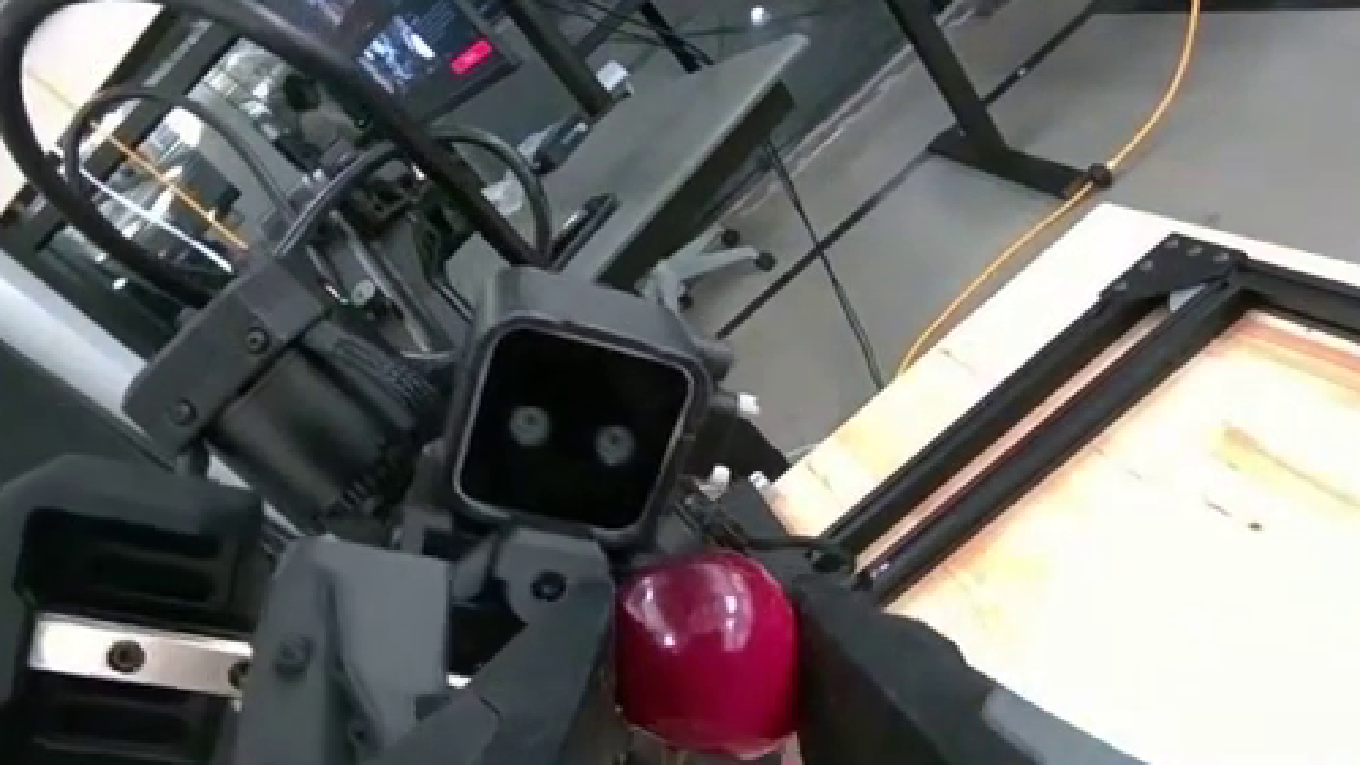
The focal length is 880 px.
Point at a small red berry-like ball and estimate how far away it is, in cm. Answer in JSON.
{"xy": [705, 611], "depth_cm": 9.8}
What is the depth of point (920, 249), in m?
2.46
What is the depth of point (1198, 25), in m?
2.25
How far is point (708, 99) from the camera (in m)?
1.09
